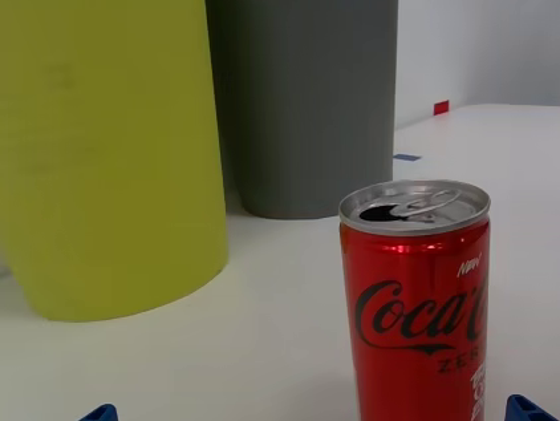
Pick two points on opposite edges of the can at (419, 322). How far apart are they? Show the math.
True size ≈ 4.9 cm
Edges: (349, 322), (486, 322)
Apparent size = 486 − 349 = 137 px
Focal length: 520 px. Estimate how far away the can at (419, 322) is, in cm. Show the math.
Distance from the camera = focal length × true size / apparent size = 520 × 4.9 / 137 = 18.6 cm
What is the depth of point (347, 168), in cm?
46.5
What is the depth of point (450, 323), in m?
0.17
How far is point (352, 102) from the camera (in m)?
0.44
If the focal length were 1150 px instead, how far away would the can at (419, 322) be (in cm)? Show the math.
Distance from the camera = focal length × true size / apparent size = 1150 × 4.9 / 137 = 41.1 cm
